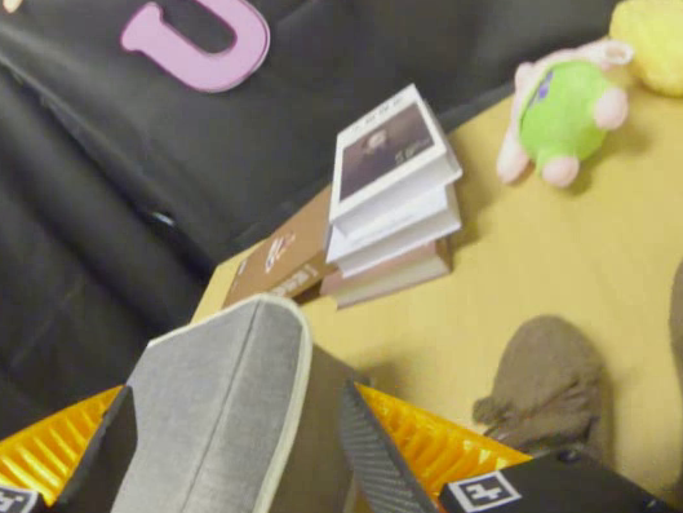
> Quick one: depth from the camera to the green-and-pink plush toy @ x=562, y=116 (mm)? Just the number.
397
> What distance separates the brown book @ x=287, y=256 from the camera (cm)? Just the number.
64.4
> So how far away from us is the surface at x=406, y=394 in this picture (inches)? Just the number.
16.8
